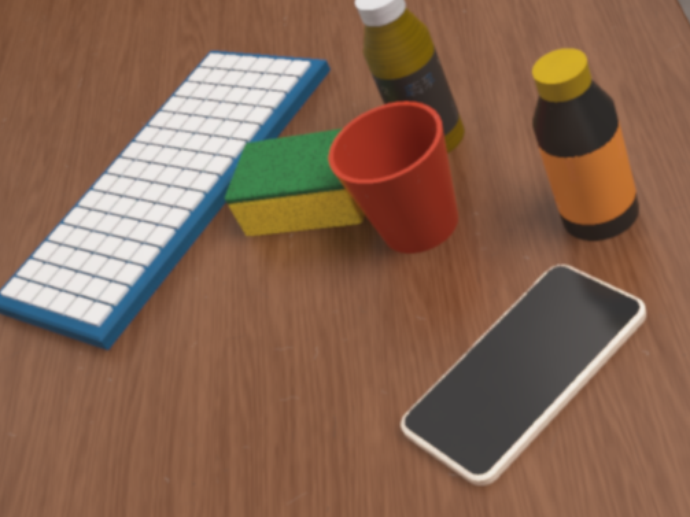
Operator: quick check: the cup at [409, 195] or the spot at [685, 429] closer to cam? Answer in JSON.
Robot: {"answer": "spot at [685, 429]"}
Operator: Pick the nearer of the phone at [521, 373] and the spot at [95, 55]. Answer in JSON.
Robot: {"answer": "phone at [521, 373]"}
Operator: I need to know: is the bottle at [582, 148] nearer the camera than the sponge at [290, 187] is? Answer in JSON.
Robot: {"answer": true}
